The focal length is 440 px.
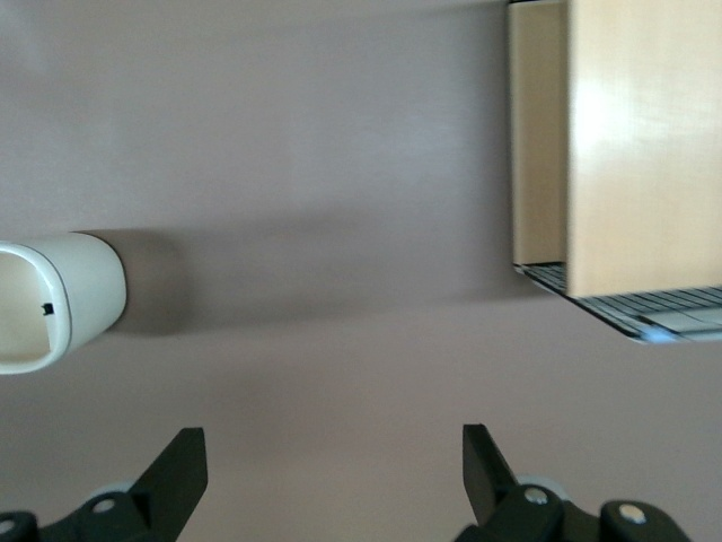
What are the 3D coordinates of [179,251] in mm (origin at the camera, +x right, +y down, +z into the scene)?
(-230, -25, 535)

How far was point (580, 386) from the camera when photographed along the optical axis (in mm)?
578

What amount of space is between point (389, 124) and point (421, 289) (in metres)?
0.202

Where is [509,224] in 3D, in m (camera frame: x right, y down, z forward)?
(0.174, -0.058, 0.528)

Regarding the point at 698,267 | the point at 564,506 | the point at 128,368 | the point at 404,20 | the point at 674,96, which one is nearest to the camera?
the point at 564,506

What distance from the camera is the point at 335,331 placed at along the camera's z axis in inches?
22.04

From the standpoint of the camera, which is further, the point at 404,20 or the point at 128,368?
the point at 128,368

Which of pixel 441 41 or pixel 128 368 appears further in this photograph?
pixel 128 368

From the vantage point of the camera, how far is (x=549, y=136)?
47.2 centimetres

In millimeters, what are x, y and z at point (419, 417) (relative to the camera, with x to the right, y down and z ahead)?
(72, 197, 589)

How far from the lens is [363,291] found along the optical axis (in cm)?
54.8

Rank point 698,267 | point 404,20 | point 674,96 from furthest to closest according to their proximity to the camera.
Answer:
point 404,20 → point 698,267 → point 674,96

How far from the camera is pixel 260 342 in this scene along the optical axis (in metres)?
0.563

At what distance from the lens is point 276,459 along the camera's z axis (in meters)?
0.604

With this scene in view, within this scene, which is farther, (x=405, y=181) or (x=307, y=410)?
(x=307, y=410)

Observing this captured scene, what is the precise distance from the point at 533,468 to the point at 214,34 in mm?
686

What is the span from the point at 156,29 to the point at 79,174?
191 mm

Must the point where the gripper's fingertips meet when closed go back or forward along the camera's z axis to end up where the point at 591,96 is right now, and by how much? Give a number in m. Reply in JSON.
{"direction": "forward", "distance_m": 0.195}

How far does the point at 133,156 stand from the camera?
0.508 m

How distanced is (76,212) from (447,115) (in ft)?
1.507

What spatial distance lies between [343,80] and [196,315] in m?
0.339

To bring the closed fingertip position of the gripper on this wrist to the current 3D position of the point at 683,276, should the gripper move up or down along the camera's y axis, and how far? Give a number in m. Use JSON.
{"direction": "up", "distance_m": 0.049}

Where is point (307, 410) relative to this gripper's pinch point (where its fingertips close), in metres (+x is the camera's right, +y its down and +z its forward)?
(-0.069, 0.134, 0.431)

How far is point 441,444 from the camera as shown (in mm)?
598

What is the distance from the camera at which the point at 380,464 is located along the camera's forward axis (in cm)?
60.5

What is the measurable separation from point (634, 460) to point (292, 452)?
0.479 meters

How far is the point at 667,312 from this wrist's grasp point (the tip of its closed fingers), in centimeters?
31.4
